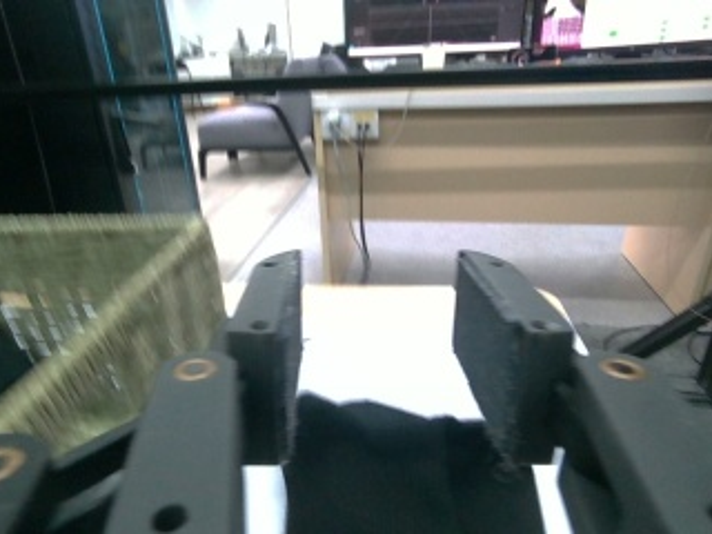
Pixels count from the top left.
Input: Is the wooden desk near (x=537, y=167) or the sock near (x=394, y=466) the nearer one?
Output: The sock.
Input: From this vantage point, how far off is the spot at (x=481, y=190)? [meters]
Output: 1.452 meters.
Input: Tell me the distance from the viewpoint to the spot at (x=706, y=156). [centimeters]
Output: 136.0 centimeters.
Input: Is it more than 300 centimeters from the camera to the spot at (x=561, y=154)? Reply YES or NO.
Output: NO.
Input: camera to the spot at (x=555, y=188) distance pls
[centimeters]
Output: 143.3 centimeters.
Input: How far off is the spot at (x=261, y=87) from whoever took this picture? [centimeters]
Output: 103.1 centimeters.
